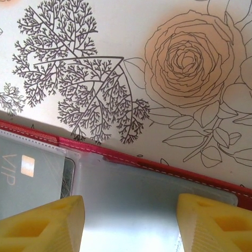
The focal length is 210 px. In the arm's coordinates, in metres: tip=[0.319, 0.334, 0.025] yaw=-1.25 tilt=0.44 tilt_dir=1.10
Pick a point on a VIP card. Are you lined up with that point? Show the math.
VIP card: pixel (15, 178)
Spot straight below the gripper: (136, 196)
Gap right in the image ≈ -0.071 m
Gap up in the image ≈ 0.002 m
Image right, in the arm's axes = (cos(yaw), sin(yaw)) = (cos(-1.25), sin(-1.25)) = (0.315, -0.949)
Image up, in the arm's axes = (-sin(yaw), cos(yaw)) = (0.949, 0.315)
Move = gap right * image right + gap up * image up = -0.071 * (0.315, -0.949) + 0.002 * (0.949, 0.315) = (-0.020, 0.068) m
Goal = tip + move = (0.319, 0.334) + (-0.020, 0.068) = (0.299, 0.402) m
Distance to move = sqrt((-0.020)^2 + 0.068^2) = 0.071 m
Lined up (within 0.02 m)? 0.071 >= 0.02, so no
